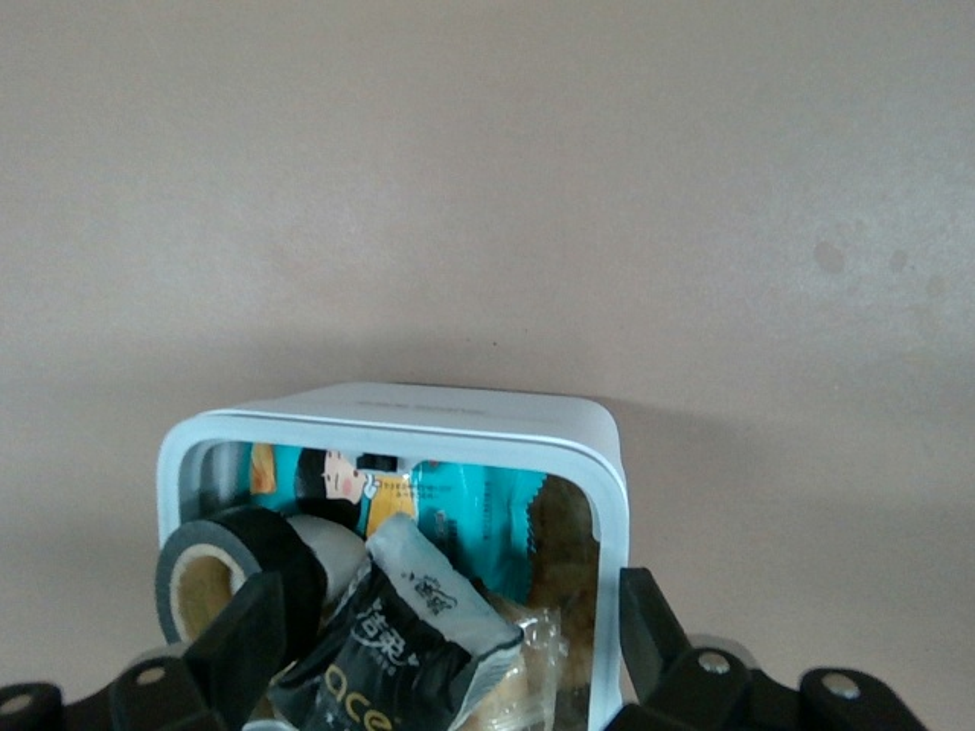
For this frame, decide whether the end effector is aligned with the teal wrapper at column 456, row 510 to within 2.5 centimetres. yes
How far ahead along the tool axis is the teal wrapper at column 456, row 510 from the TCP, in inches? 1.0 inches
